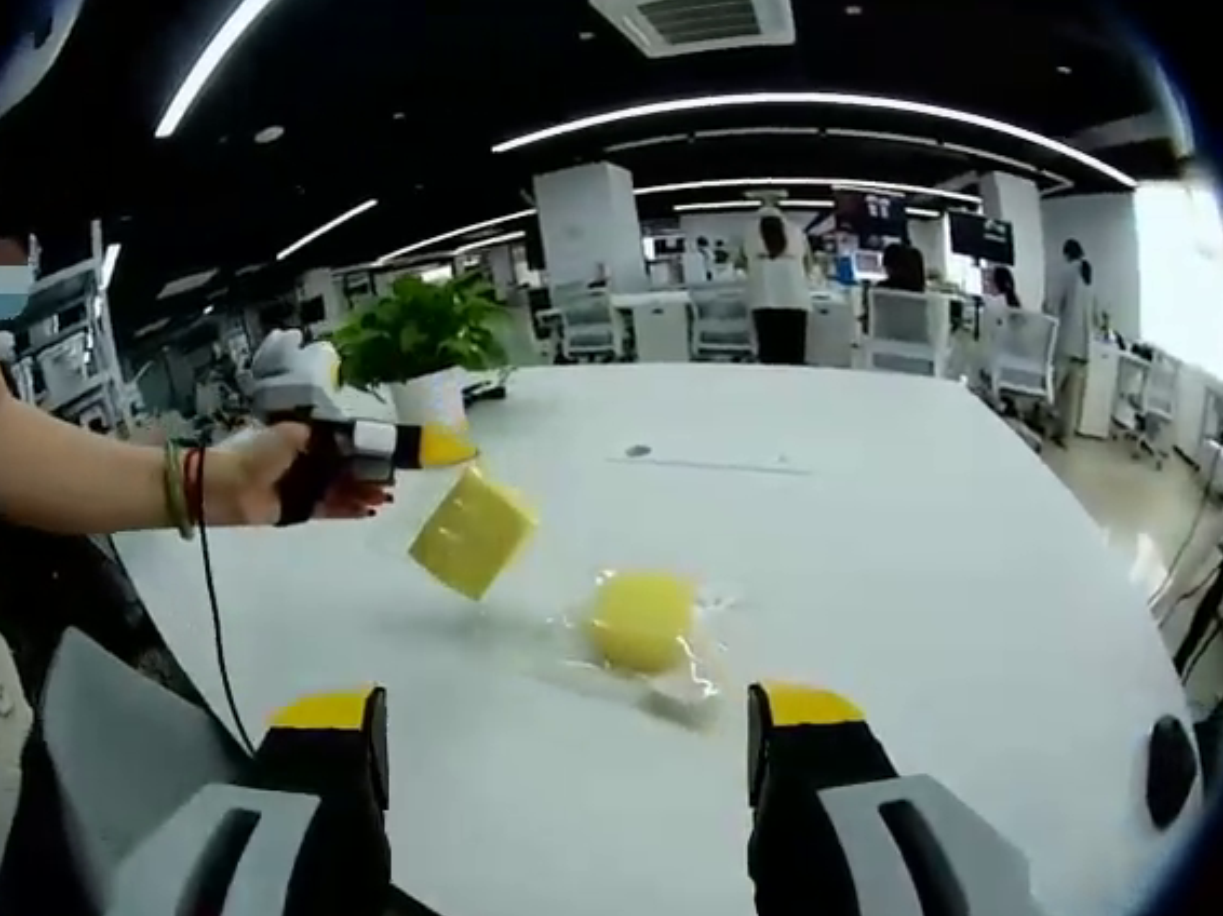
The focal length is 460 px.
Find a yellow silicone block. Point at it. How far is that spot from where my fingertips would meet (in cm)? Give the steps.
Where the fingertips would meet: at (605, 678), depth ≈ 12.8 cm
Yellow silicone block: at (480, 526), depth ≈ 34.3 cm
Forward = object depth - fingertip depth = 34.3 - 12.8 = 21.5 cm
Right of the fingertips ≈ -7.7 cm
Down from the fingertips ≈ -2.9 cm
Total distance = √(forward² + right² + down²) = √(21.5² + (-7.7)² + (-2.9)²) = 23.0 cm
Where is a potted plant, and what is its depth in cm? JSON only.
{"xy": [418, 335], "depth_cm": 74.8}
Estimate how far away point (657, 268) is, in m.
5.37
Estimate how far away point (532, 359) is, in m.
4.87
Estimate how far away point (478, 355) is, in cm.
85.5
